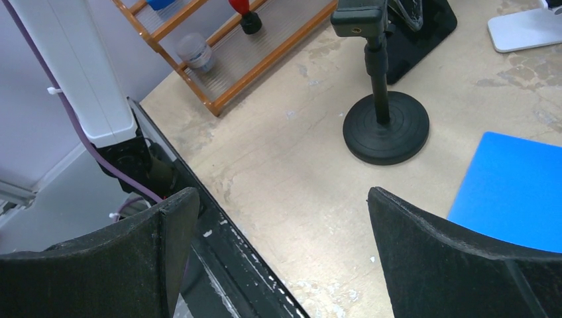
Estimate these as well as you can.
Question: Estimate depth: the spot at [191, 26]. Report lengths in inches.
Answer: about 24.6 inches

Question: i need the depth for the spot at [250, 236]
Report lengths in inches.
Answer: about 15.7 inches

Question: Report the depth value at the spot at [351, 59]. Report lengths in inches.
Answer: about 18.7 inches

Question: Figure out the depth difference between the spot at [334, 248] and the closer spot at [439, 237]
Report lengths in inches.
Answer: about 10.6 inches

